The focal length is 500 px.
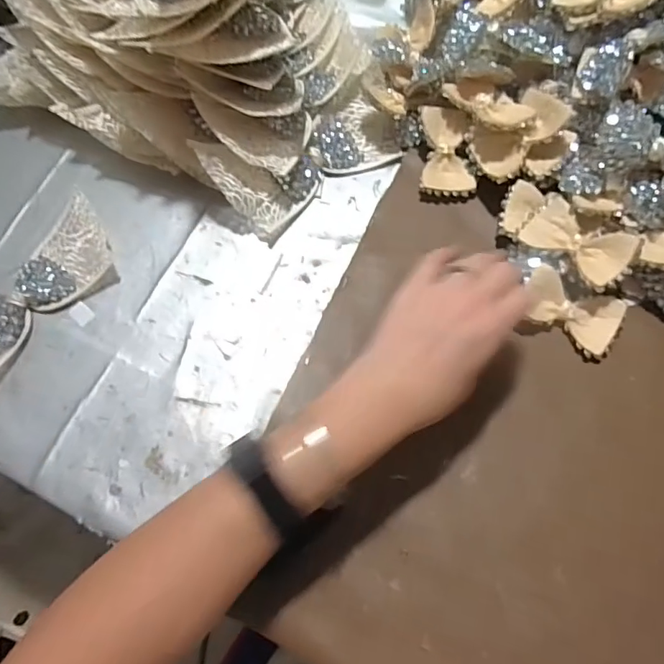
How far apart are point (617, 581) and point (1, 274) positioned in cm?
57.5

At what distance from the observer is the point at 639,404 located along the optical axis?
39.3cm

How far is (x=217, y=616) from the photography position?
0.269 meters

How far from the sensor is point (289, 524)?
0.295m

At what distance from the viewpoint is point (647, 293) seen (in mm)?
417

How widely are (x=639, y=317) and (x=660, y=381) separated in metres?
0.056

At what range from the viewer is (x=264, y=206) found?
18.30 inches

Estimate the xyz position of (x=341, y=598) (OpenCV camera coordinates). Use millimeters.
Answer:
(7, 183, 342)

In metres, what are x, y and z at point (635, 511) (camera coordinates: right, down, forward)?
(0.220, 0.130, 0.362)

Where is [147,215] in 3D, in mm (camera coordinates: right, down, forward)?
(-176, -112, 477)

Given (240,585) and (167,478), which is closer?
(240,585)

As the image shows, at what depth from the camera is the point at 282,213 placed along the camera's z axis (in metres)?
0.470

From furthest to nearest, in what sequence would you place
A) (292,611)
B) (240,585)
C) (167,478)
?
(167,478) → (292,611) → (240,585)

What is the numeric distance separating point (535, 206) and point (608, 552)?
0.283m

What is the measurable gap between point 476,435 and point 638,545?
0.131m

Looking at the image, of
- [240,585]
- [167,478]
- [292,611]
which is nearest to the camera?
[240,585]

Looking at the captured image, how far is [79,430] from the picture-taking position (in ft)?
1.326

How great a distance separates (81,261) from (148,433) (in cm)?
18.1

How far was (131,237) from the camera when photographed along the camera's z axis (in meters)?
0.466

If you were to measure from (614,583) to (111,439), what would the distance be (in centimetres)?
38.4

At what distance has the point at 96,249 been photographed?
46.2 cm

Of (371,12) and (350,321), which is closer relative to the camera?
(350,321)

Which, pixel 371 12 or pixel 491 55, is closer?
pixel 491 55
